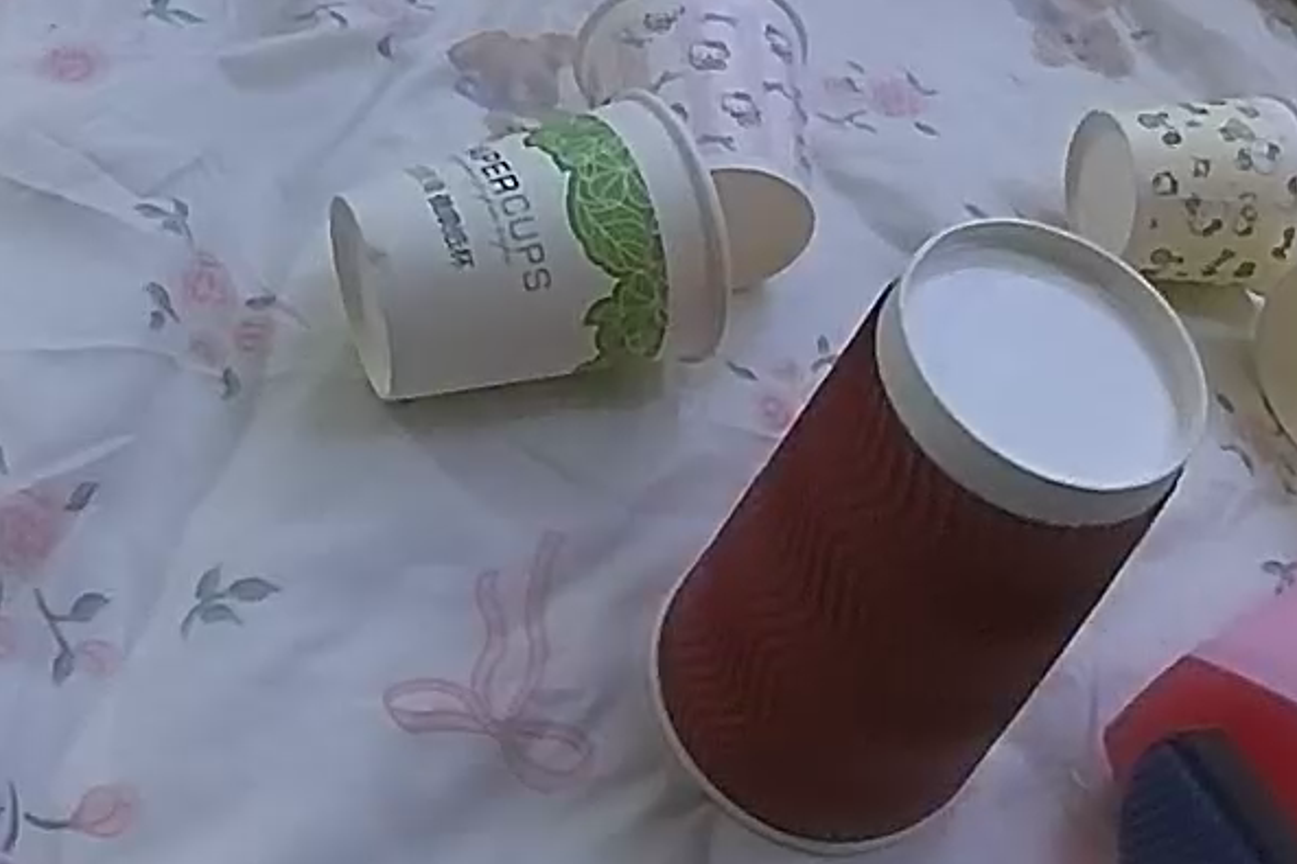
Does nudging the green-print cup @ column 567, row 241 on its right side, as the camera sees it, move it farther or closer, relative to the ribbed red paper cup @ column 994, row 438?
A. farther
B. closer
A. farther

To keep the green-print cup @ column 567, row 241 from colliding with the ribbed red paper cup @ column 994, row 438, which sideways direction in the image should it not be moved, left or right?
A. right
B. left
A. right

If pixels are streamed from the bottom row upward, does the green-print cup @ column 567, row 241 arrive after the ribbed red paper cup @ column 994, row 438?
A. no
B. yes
B. yes

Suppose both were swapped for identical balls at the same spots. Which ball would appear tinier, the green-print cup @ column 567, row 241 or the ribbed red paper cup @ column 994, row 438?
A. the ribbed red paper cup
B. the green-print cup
B. the green-print cup

